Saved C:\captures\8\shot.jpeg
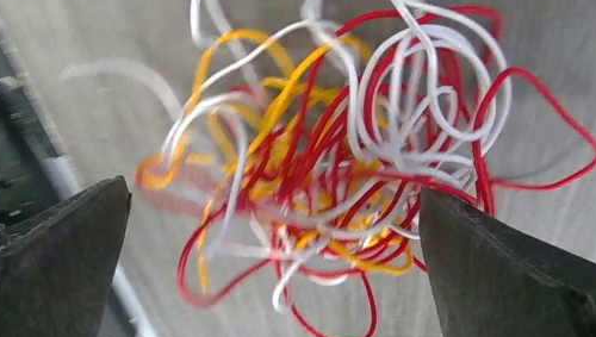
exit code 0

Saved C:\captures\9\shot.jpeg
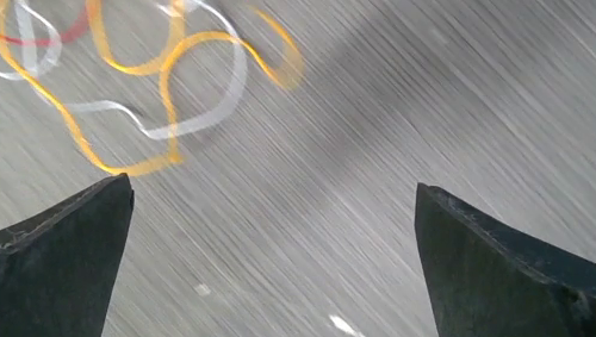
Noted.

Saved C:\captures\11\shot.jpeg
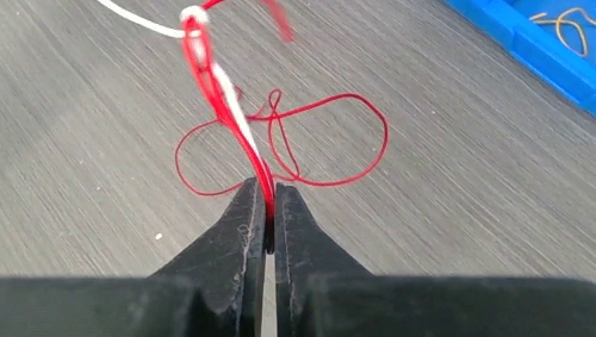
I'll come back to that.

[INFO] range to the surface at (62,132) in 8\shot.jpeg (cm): 20.4
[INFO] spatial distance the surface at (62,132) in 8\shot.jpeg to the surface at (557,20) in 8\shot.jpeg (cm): 18.2
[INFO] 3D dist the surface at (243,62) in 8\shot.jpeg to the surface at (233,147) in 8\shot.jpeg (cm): 4.0
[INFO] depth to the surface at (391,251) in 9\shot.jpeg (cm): 27.4
